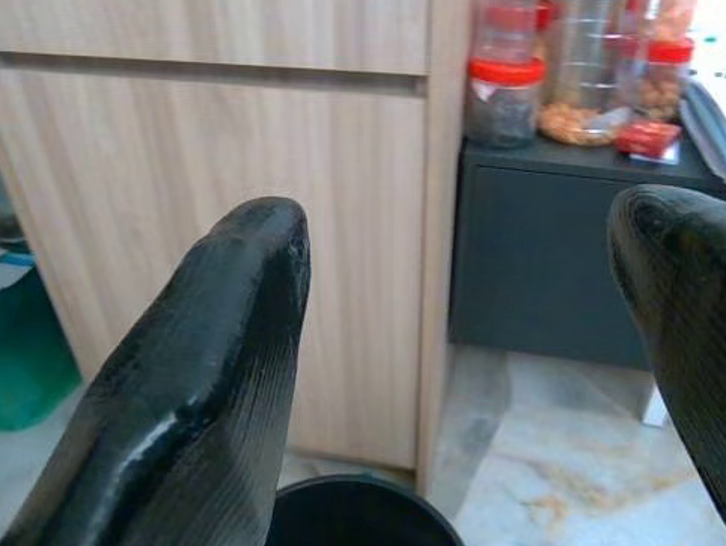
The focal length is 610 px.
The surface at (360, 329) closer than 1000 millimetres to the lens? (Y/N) Y
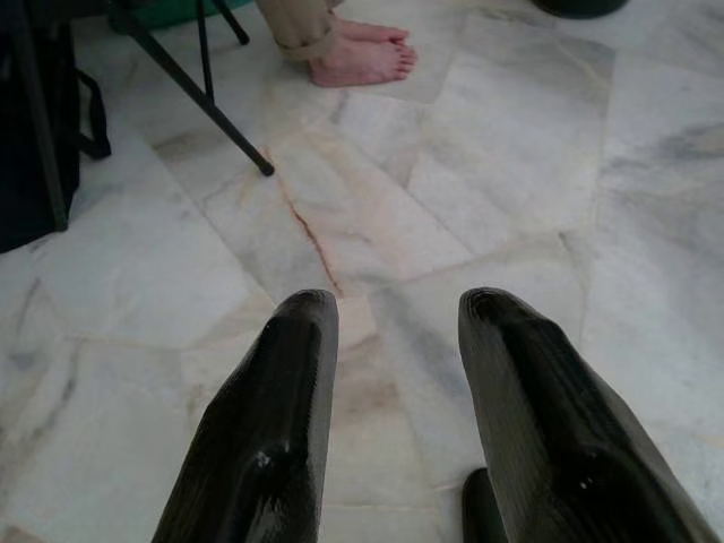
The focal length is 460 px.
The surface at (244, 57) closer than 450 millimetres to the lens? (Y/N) N
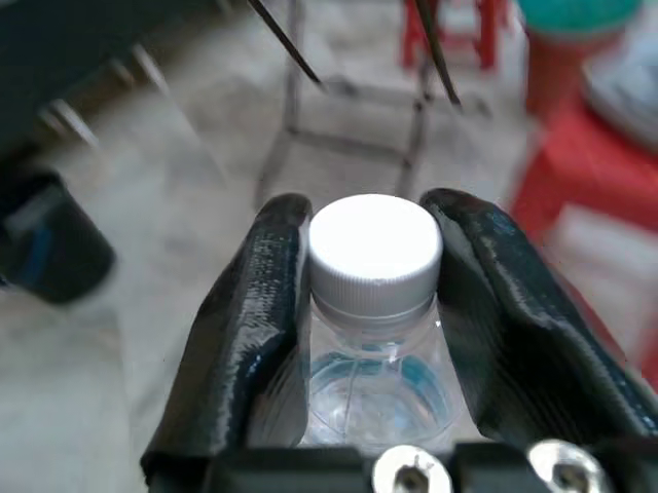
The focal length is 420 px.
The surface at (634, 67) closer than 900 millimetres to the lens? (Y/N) Y
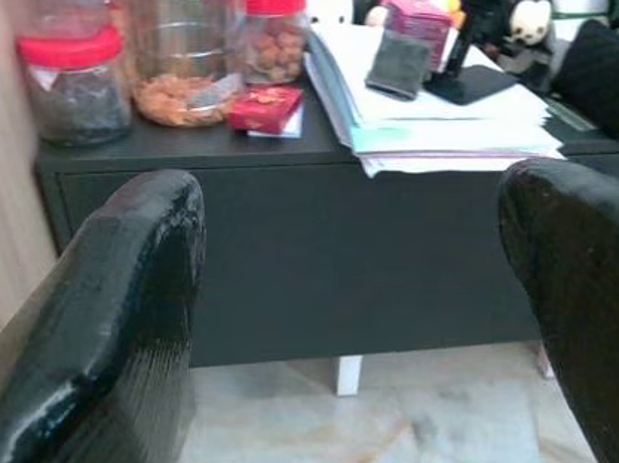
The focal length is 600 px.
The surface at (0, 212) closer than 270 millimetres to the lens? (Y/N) N
